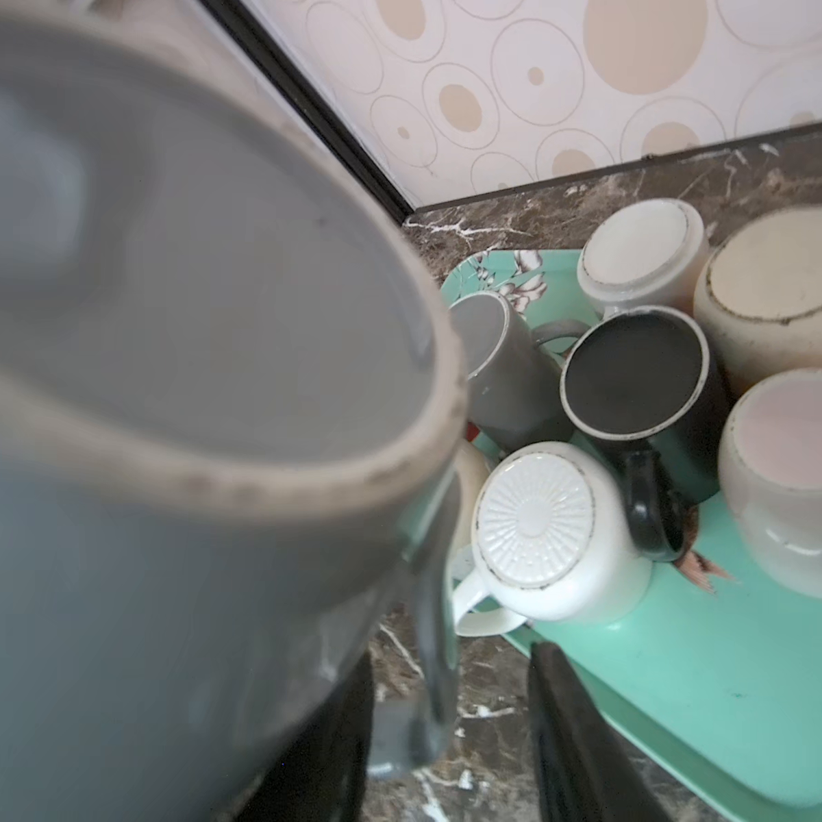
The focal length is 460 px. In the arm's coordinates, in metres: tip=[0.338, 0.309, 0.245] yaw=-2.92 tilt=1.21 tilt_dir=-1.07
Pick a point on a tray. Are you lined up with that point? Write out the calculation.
Tray: at (753, 677)
Where the gripper would land if lowered straight down: (447, 669)
Error right in the image: about 0.031 m
Error up in the image: about 0.023 m
Image right, in the arm's axes = (cos(yaw), sin(yaw)) = (cos(-2.92), sin(-2.92)) = (-0.976, -0.220)
Image up, in the arm's axes = (-sin(yaw), cos(yaw)) = (0.220, -0.976)
Move = error right * image right + error up * image up = 0.031 * (-0.976, -0.220) + 0.023 * (0.220, -0.976) = (-0.025, -0.029) m
New position = tip + move = (0.338, 0.309) + (-0.025, -0.029) = (0.313, 0.280) m
Length of the move = sqrt((-0.025)^2 + (-0.029)^2) = 0.038 m
Lined up (within 0.02 m)? 0.038 >= 0.02, so no
